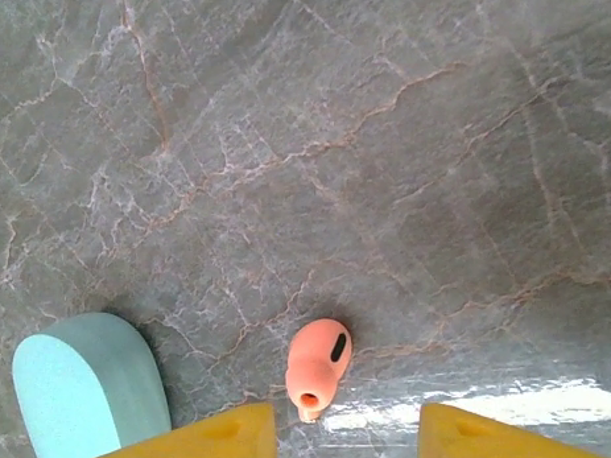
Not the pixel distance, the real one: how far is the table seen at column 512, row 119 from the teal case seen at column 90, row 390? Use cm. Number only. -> 13.0
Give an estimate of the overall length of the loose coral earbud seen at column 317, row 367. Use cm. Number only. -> 2.3
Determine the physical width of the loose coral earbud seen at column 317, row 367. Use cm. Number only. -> 1.4
